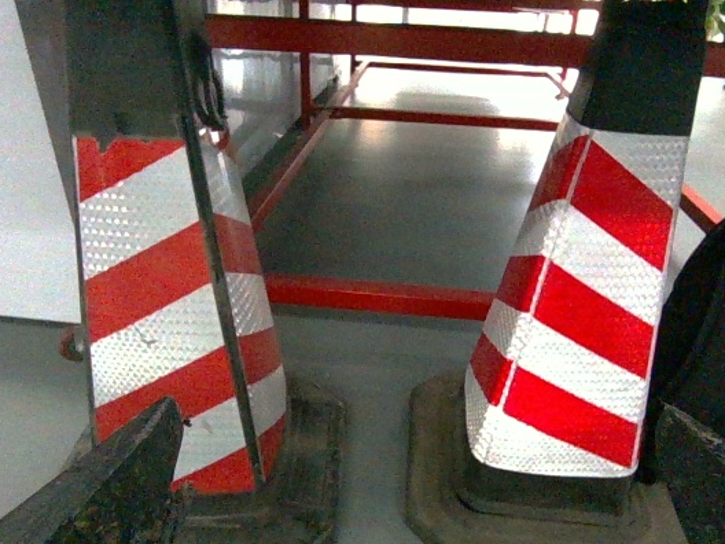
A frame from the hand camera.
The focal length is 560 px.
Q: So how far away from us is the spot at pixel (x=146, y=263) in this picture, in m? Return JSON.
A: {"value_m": 0.517}
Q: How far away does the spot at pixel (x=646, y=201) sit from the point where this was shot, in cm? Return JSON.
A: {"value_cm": 53.9}
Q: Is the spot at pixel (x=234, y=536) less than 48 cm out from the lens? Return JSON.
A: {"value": false}
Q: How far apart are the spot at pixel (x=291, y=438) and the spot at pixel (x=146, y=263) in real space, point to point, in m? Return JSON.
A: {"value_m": 0.359}
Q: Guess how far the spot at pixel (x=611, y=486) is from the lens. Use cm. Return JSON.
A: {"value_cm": 67.2}
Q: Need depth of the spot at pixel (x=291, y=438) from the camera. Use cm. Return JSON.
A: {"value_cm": 76.0}
